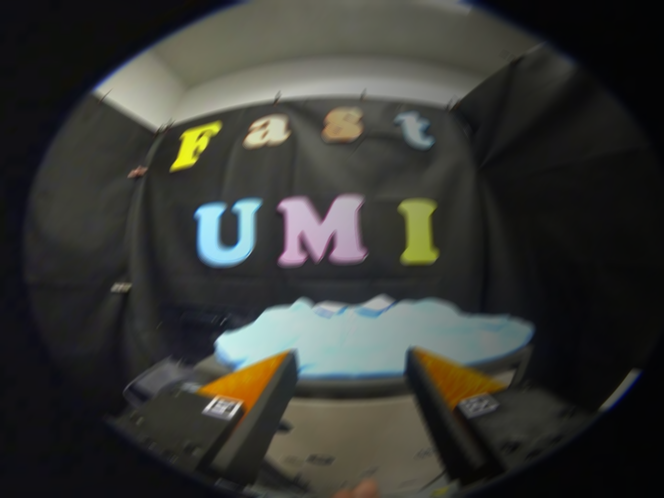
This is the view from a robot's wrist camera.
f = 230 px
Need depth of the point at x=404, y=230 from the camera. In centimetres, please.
66.9 centimetres
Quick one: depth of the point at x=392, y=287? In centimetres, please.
64.9 centimetres
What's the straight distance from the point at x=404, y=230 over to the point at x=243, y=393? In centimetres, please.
65.8 centimetres
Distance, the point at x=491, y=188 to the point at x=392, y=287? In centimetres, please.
57.1 centimetres
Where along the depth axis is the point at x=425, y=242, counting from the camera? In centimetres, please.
66.4 centimetres
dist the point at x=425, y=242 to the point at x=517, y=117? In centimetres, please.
68.1 centimetres
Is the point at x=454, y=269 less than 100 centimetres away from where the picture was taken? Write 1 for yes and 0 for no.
1
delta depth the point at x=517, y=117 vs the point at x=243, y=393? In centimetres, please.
38.2 centimetres
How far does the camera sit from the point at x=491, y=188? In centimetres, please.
66.3 centimetres
